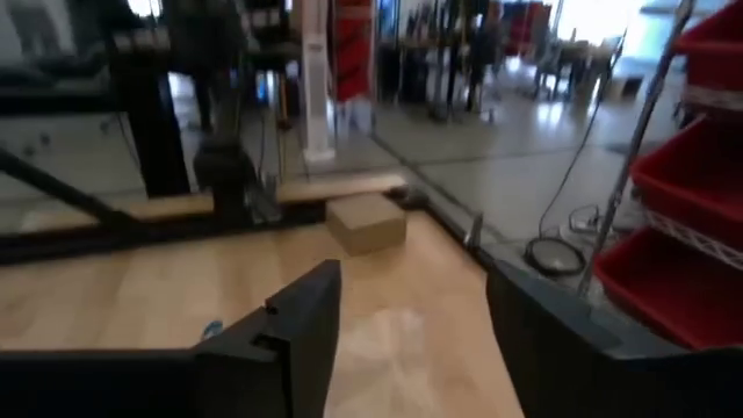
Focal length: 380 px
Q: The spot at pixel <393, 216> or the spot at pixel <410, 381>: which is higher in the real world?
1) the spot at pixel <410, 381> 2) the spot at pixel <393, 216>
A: 2) the spot at pixel <393, 216>
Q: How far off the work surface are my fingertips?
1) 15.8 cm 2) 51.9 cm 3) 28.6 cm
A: 3) 28.6 cm
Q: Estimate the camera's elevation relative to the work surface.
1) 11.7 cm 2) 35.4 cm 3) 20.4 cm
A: 2) 35.4 cm
